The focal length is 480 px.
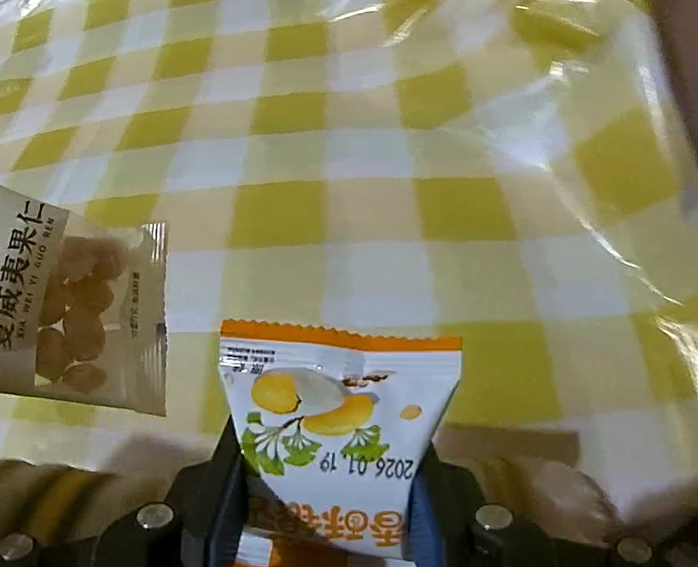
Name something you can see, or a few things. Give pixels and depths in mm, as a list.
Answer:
- orange-and-white snack packet (343, 413): 96 mm
- translucent nut packet (56, 304): 116 mm

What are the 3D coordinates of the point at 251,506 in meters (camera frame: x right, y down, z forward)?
(-0.021, 0.047, 0.093)

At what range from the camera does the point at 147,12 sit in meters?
0.432

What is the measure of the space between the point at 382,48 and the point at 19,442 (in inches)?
15.58

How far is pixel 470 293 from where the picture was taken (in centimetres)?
24.5

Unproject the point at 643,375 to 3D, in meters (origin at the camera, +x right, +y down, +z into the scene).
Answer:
(0.153, 0.045, 0.211)

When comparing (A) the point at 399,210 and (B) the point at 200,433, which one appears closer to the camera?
(B) the point at 200,433

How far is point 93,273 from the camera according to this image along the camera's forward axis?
12.5 centimetres

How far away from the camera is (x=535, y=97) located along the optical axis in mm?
285

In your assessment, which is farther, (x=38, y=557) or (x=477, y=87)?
(x=477, y=87)

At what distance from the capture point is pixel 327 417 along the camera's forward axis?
96 millimetres

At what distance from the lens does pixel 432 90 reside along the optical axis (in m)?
0.343

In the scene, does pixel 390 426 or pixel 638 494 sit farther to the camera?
pixel 638 494

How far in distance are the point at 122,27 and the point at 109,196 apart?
0.881ft

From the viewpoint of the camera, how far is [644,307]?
0.756ft

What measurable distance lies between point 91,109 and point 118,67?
65 mm

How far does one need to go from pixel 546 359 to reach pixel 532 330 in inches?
0.67

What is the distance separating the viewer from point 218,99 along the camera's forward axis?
1.214 feet
